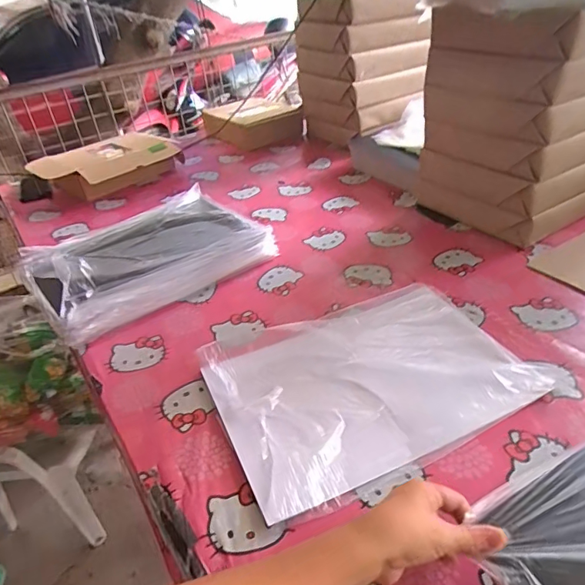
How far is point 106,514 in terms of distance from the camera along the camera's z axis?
1506 millimetres

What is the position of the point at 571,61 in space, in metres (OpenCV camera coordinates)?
(0.398, -0.330, 0.677)

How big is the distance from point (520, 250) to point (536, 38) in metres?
0.338

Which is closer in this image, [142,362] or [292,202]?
[142,362]

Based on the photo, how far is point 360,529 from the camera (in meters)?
0.367

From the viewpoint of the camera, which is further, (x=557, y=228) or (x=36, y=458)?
(x=36, y=458)

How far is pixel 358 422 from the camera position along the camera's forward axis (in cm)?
57.1

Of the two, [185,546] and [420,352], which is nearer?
[185,546]

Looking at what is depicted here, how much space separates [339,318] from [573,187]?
49.9cm

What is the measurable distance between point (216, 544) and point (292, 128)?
1.253 metres

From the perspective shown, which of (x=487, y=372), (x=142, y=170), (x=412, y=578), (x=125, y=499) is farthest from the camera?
(x=125, y=499)

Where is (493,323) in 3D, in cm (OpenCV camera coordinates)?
(29.4, 4.6, 69.5)

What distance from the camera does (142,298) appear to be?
0.772 meters

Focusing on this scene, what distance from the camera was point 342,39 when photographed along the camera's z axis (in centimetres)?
112.2

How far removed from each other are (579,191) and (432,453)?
2.029 ft

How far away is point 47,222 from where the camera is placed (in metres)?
1.154

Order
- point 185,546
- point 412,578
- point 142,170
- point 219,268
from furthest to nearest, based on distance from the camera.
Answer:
point 142,170
point 219,268
point 185,546
point 412,578

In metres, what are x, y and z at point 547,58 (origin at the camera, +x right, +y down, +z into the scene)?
(0.365, -0.334, 0.680)

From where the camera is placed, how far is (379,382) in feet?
2.020

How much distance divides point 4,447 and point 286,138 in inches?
44.53

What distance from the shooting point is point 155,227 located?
3.108 ft

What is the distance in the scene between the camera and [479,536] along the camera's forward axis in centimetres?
37.9

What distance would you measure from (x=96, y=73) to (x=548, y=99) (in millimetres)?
1299
